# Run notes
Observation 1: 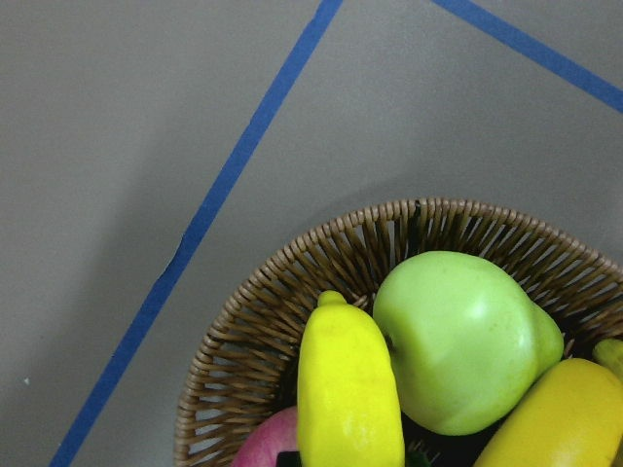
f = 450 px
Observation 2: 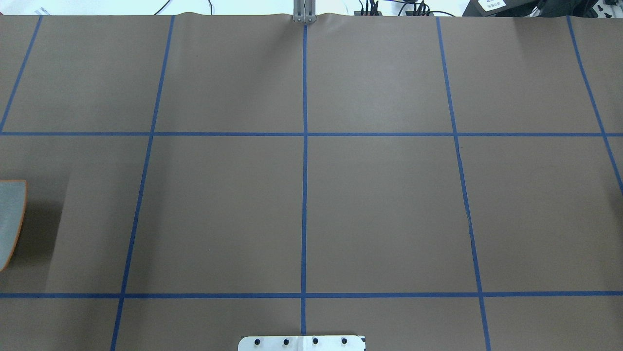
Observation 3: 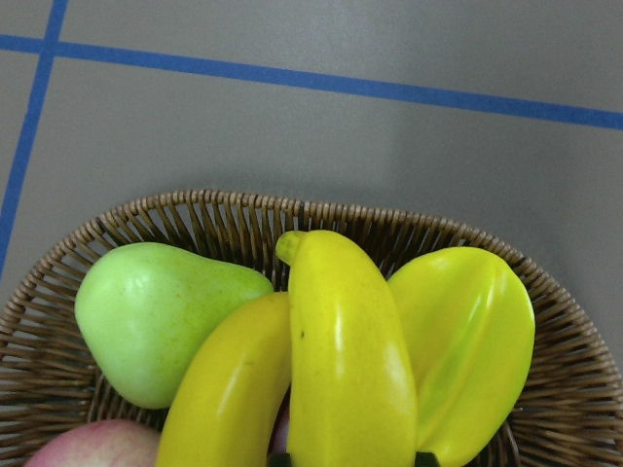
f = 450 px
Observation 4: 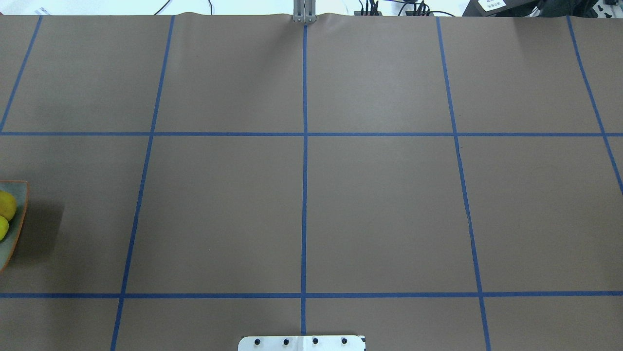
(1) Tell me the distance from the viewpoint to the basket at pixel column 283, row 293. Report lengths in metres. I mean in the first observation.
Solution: The depth is 0.212 meters.
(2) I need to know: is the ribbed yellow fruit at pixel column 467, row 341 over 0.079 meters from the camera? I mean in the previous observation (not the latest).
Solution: yes
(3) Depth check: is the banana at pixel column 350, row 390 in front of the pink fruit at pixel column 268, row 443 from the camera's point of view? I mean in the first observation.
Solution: yes
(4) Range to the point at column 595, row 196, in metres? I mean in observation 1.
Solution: Roughly 0.235 meters from the viewpoint.
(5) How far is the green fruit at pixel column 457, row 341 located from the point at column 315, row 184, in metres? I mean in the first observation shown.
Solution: It's about 0.112 meters.
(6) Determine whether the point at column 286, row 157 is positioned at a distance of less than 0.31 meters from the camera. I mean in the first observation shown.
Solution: yes
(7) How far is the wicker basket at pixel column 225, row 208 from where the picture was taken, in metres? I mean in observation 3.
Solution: 0.225 meters.
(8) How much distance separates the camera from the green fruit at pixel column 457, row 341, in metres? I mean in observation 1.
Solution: I'd estimate 0.165 meters.
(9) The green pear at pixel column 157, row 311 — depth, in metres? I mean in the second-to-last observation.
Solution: Close to 0.192 meters.
